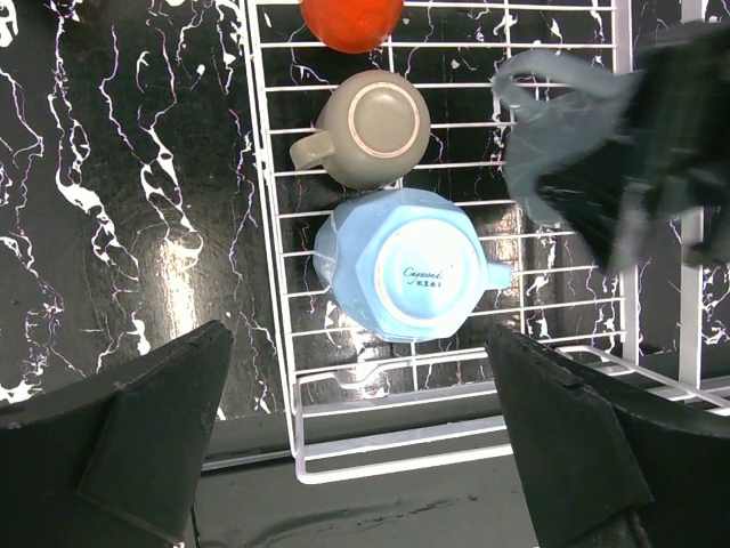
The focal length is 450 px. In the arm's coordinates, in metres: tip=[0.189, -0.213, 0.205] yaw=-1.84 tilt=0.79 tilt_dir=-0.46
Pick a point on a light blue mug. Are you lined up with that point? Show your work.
Light blue mug: pixel (405, 268)
Spot straight below the gripper: (337, 306)
Gap right in the picture ≈ 0.026 m
Gap up in the picture ≈ 0.020 m
Picture right, in the arm's axes = (cos(yaw), sin(yaw)) = (cos(-1.84), sin(-1.84)) = (-0.266, -0.964)
Picture up, in the arm's axes = (-sin(yaw), cos(yaw)) = (0.964, -0.266)
Move = gap right × picture right + gap up × picture up = 0.026 × (-0.266, -0.964) + 0.020 × (0.964, -0.266) = (0.012, -0.030) m
Goal = tip + move = (0.189, -0.213) + (0.012, -0.030) = (0.201, -0.243) m
Length of the move = √(0.012² + (-0.030)²) = 0.032 m
Lined up (within 0.02 m)? 0.032 ≥ 0.02, so no
